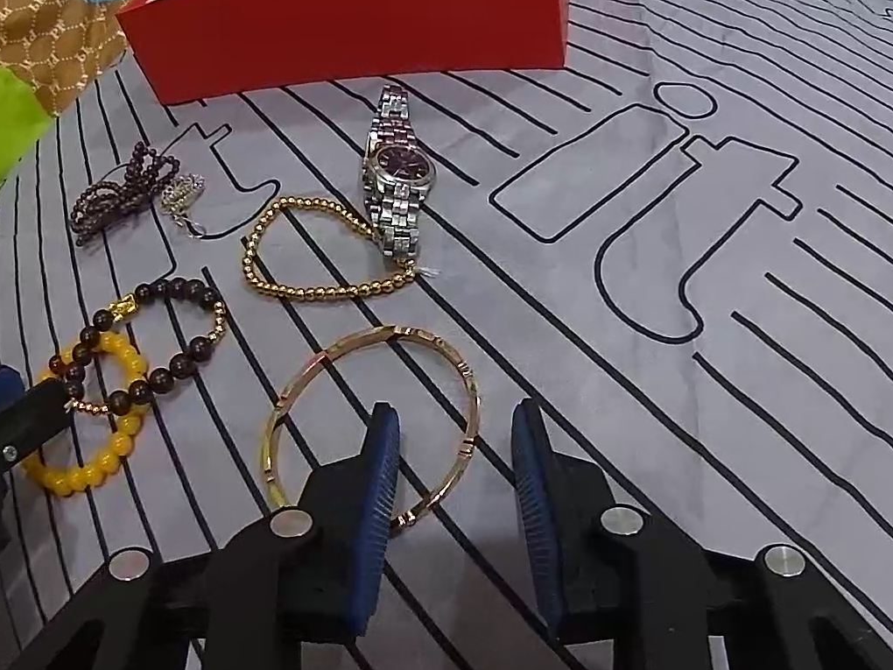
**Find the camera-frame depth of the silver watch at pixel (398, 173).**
Its depth is about 18.4 cm.

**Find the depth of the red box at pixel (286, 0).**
Its depth is about 20.8 cm.

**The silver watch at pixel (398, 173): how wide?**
Somewhere near 2.5 cm.

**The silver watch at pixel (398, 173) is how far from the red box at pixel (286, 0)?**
~10.7 cm

